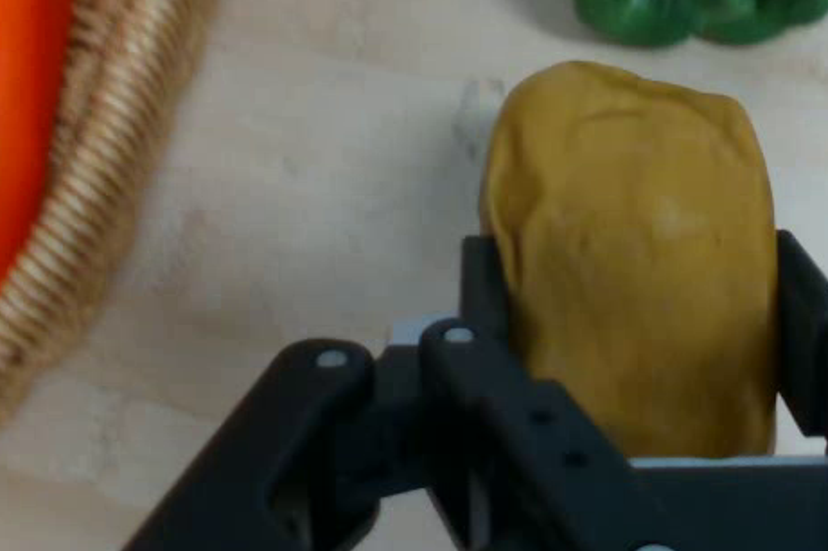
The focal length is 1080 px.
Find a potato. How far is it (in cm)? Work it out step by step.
Pixel: (631, 246)
Opposite edges: (502, 259), (776, 259)
Apparent size = 776 − 502 = 274 px
True size ≈ 4.5 cm
Depth = focal length × true size ÷ apparent size = 1080 × 4.5 ÷ 274 = 17.7 cm
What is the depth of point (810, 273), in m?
0.175
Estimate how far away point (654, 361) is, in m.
0.171
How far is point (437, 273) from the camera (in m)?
0.266
